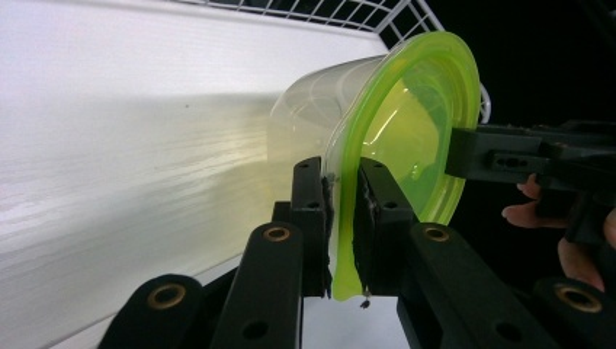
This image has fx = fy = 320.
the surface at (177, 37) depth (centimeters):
17.9
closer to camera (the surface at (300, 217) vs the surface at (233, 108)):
surface at (300, 217)
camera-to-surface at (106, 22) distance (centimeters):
15.7
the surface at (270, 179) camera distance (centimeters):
17.6
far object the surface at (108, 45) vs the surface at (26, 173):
surface at (108, 45)
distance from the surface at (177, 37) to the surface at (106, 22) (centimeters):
3.5
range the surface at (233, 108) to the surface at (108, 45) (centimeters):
6.6
